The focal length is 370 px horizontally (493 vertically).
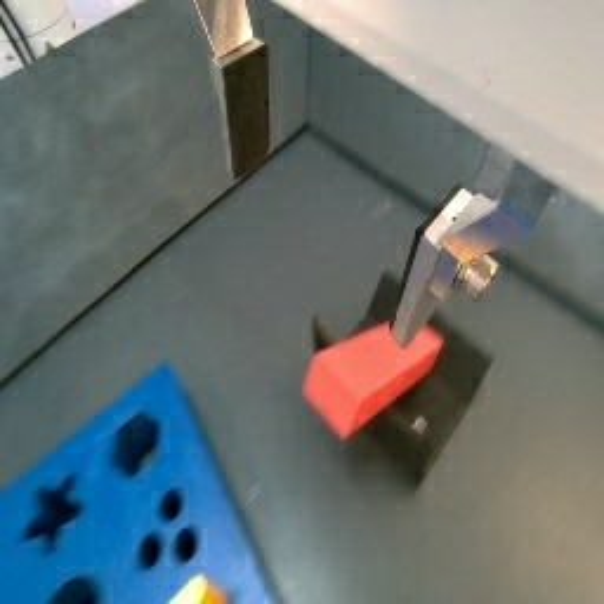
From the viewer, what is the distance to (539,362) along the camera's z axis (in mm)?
354

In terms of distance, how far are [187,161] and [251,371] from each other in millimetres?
244

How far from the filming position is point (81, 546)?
271mm

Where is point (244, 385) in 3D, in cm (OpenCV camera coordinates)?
(-5.2, 6.2, 37.7)

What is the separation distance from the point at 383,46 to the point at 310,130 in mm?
524

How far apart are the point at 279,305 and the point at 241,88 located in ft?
0.931

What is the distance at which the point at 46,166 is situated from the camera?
42.3cm

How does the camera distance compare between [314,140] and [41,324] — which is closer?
[41,324]

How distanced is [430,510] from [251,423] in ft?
0.553

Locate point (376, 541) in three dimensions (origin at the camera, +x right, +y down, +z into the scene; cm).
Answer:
(6.6, 14.4, 29.7)

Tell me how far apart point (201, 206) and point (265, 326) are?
177mm

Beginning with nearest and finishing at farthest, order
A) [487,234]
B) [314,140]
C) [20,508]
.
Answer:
[487,234], [20,508], [314,140]

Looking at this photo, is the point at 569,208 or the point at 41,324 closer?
the point at 569,208

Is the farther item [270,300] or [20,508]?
[270,300]

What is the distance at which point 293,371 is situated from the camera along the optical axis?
0.379 m

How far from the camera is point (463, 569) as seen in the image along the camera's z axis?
28.1 cm

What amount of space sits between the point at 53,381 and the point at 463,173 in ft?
1.646

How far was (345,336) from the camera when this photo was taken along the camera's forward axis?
1.286 ft

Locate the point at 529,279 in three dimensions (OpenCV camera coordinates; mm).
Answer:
(255, -21, 399)

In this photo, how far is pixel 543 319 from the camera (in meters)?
0.375

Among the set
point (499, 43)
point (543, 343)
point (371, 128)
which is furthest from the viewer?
point (371, 128)

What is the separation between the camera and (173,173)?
0.484 m

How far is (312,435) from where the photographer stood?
1.132 feet
